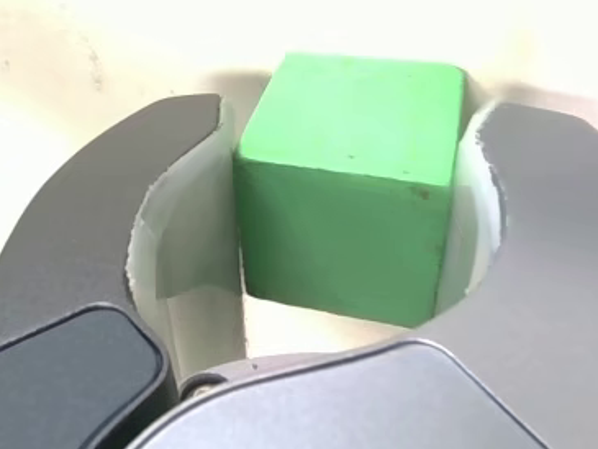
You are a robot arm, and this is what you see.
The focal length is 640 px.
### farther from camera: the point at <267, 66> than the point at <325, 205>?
Yes.

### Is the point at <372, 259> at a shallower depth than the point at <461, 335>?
No.

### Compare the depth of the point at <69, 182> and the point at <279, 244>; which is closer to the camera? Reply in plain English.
Of the two, the point at <69, 182> and the point at <279, 244>, the one nearest the camera is the point at <69, 182>.

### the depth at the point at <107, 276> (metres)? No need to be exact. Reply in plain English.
Relative to the camera, the point at <107, 276> sits at a depth of 0.08 m.

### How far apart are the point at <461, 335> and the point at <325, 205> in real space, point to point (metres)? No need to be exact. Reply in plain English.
The distance from the point at <461, 335> to the point at <325, 205> is 0.05 m.

